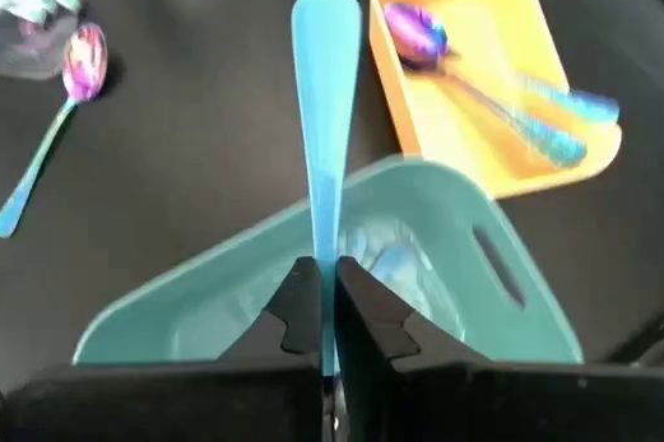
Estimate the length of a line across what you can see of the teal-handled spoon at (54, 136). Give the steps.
True size ≈ 20.4 cm
Endpoints: (14, 231), (100, 29)
Size in pixels = sqrt((100 - 14)^2 + (231 - 29)^2) = 220 px
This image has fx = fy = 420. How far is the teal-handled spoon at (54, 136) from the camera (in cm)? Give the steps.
Distance = focal length * true size / size in pixels = 420 * 20.4 / 220 = 38.9 cm
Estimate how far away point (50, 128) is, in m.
0.392
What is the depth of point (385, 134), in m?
0.389
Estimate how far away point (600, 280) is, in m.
0.359
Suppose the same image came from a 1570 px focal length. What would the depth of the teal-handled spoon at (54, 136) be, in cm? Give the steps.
Distance = focal length * true size / size in pixels = 1570 * 20.4 / 220 = 145.6 cm
